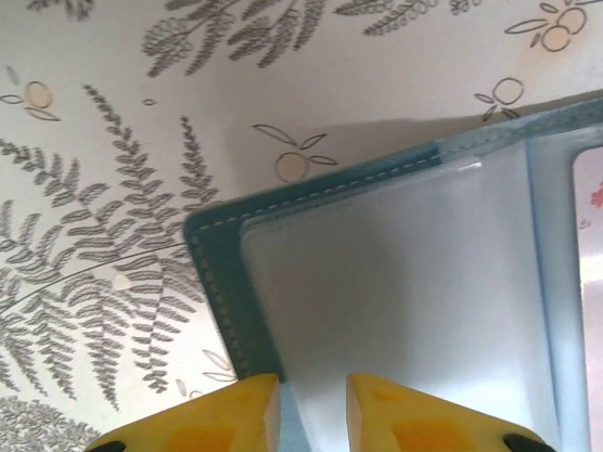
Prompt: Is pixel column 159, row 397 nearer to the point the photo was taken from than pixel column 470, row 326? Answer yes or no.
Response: no

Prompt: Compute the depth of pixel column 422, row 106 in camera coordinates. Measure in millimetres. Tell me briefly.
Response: The camera sees pixel column 422, row 106 at a depth of 97 mm.

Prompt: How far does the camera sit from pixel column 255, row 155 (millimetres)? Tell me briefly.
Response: Seen from the camera, pixel column 255, row 155 lies at a depth of 109 mm.

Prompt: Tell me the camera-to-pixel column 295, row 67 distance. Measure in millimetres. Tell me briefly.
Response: The estimated depth of pixel column 295, row 67 from the camera is 100 mm.

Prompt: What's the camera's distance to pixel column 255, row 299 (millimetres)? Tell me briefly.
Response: Pixel column 255, row 299 sits 110 mm from the camera.

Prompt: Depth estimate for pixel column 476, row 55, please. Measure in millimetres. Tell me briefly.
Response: In this image, the depth of pixel column 476, row 55 is roughly 91 mm.

